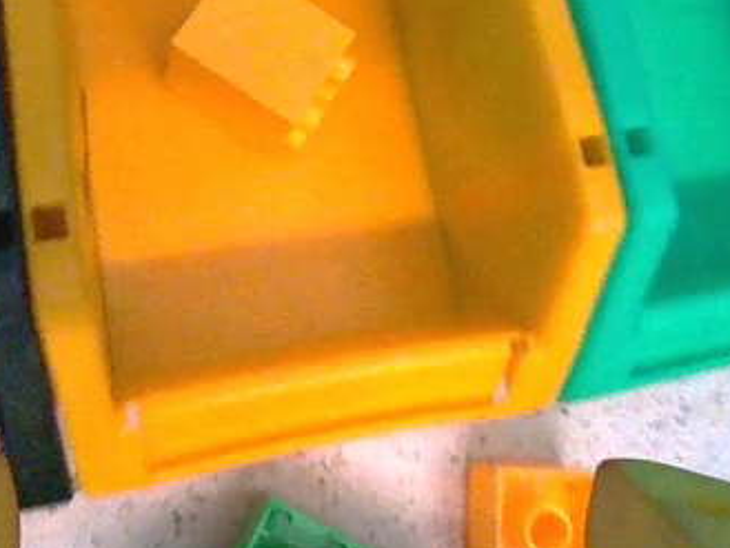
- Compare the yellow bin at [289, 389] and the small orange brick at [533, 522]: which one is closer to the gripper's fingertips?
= yellow bin
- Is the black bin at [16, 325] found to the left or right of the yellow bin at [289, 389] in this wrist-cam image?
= left
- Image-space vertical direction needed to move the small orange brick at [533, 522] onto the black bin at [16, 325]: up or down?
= up
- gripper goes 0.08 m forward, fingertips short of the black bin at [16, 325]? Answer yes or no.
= no
